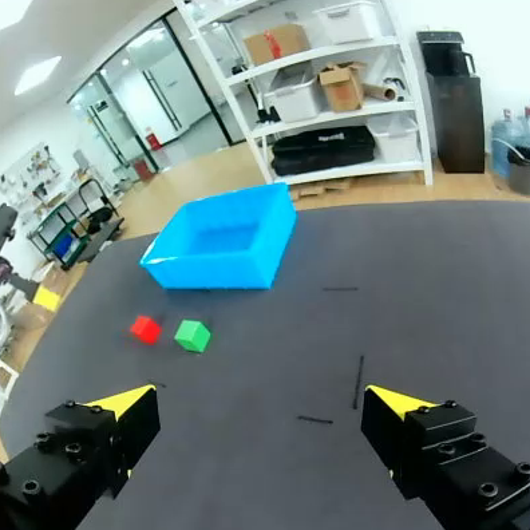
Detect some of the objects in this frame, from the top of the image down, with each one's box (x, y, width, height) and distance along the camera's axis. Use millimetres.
white storage bin: [265, 63, 59, 59]; 1288 mm
cardboard box: [319, 63, 45, 49]; 1191 mm
white metal shelf: [252, 98, 163, 41]; 1257 mm
white storage bin: [367, 114, 53, 48]; 1397 mm
black case: [272, 126, 103, 49]; 1726 mm
white metal shelf: [276, 159, 148, 26]; 1589 mm
blue plastic bin: [139, 183, 157, 106]; 502 mm
red cube: [130, 316, 32, 28]; 398 mm
green cube: [175, 320, 35, 33]; 349 mm

